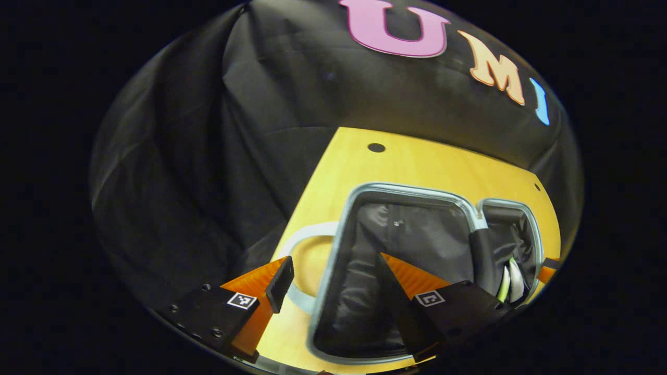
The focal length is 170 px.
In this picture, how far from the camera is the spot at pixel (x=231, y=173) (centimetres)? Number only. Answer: 54.1
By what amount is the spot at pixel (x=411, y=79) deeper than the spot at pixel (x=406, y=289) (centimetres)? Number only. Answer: 27.3
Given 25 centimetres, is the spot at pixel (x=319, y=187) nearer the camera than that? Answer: no
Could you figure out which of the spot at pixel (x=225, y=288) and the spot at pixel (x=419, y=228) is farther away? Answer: spot at pixel (x=419, y=228)
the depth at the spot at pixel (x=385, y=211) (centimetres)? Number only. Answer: 26.2
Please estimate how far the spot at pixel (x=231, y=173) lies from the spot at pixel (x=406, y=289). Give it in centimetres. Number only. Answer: 64.5
